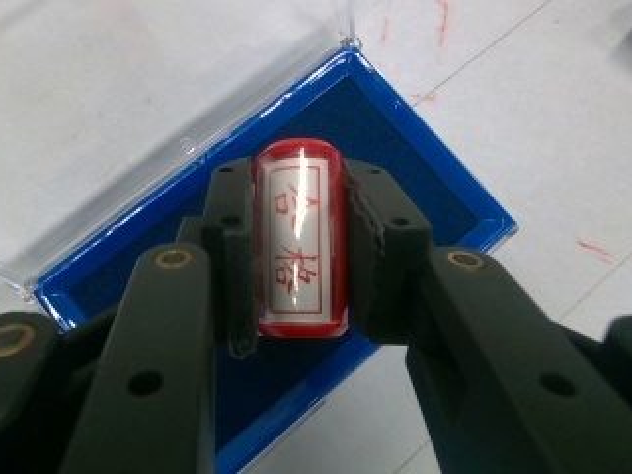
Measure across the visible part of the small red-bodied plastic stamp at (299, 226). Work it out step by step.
Actual size ≈ 4.7 cm
Edges: (297, 139), (302, 336)
Apparent size = √((302 − 297)² + (336 − 139)²) = 197 px
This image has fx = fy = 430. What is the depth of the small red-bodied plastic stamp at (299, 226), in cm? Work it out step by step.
Distance = focal length × actual size ÷ apparent size = 430 × 4.7 ÷ 197 = 10.3 cm
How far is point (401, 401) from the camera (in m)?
0.145
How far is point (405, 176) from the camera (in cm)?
14.2
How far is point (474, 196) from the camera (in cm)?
13.9
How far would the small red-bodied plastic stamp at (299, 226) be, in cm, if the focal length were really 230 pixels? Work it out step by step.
Distance = focal length × actual size ÷ apparent size = 230 × 4.7 ÷ 197 = 5.5 cm
